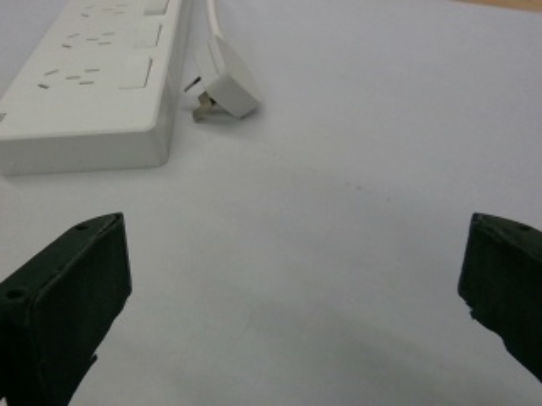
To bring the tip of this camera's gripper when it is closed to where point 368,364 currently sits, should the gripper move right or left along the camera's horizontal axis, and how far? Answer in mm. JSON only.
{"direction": "right", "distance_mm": 27}

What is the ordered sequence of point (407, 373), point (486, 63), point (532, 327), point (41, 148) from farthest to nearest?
1. point (486, 63)
2. point (41, 148)
3. point (407, 373)
4. point (532, 327)

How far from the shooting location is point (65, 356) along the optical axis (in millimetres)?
65

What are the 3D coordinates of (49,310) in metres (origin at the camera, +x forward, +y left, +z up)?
(0.061, 0.038, -0.018)

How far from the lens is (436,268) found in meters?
0.148

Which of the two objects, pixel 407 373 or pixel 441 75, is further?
pixel 441 75

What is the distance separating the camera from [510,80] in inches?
9.14

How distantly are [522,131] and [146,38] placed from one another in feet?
0.735

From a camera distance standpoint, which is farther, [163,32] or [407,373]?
[163,32]

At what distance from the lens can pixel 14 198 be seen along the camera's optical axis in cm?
17.5

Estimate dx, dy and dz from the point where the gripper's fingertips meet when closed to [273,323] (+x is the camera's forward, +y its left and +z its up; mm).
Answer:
(21, 5, -38)

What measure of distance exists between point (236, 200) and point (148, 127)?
54 mm

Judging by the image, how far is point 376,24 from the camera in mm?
285

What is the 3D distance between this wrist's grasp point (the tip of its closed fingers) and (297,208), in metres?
0.056

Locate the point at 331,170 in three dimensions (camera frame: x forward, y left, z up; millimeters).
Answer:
(184, -30, 16)

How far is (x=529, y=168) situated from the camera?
0.182m

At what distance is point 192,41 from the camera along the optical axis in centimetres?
27.4

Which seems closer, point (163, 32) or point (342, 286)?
point (342, 286)

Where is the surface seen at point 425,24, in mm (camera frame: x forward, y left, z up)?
(283, -118, 137)

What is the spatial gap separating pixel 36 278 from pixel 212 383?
0.255 ft

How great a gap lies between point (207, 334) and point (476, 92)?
0.208 metres

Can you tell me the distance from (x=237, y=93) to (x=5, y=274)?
0.441ft

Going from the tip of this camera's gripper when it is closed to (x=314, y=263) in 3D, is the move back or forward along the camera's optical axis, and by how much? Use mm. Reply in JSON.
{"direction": "forward", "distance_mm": 38}

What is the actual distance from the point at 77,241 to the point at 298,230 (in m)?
0.100

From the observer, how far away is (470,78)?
0.235 metres

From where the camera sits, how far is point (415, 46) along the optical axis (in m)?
0.262

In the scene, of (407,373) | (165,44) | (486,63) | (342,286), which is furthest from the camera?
(486,63)
